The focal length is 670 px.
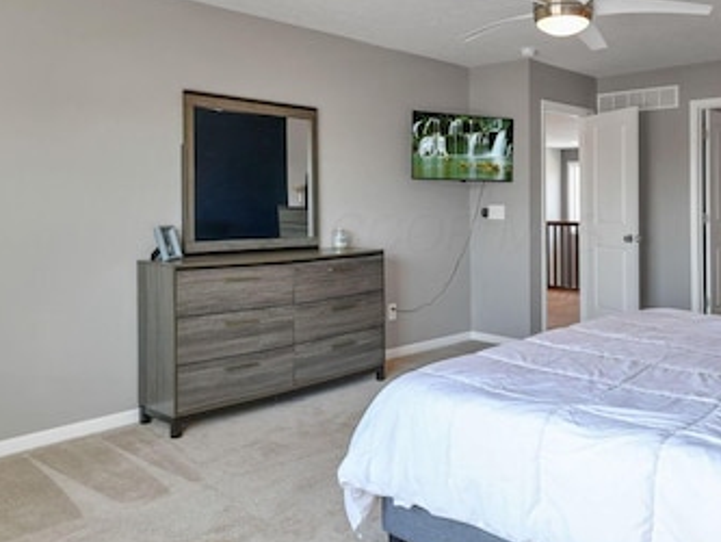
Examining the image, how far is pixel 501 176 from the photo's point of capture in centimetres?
541

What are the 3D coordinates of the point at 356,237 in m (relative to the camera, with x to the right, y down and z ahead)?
(-0.01, -0.26, 5.08)

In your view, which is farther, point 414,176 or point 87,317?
point 414,176

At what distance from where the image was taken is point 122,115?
3924mm

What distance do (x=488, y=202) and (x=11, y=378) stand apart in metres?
3.65

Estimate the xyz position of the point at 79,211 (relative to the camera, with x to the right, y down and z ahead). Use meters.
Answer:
(-1.47, -0.33, 3.83)

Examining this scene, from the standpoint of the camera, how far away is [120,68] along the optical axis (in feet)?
12.8

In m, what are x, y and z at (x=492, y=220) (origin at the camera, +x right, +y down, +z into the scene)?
(1.17, -0.45, 5.68)

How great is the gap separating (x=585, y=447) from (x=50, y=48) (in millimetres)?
3358

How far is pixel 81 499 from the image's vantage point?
3.06 m

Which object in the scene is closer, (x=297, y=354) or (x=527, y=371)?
(x=527, y=371)

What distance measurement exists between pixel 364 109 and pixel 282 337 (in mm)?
1912

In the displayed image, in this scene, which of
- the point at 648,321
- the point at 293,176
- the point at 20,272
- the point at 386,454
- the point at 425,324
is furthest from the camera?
the point at 425,324

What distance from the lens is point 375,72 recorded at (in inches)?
200

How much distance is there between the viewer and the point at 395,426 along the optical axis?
2109 mm

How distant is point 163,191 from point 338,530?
233cm

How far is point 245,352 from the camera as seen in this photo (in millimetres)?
3971

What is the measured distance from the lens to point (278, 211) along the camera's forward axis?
4.60m

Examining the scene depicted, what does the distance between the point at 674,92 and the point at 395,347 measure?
328cm

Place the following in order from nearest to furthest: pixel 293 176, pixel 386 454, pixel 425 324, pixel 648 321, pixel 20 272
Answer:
1. pixel 386 454
2. pixel 648 321
3. pixel 20 272
4. pixel 293 176
5. pixel 425 324

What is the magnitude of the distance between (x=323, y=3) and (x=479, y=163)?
1.96 metres

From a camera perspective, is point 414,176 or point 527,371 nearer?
point 527,371

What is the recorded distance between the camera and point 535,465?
67.6 inches
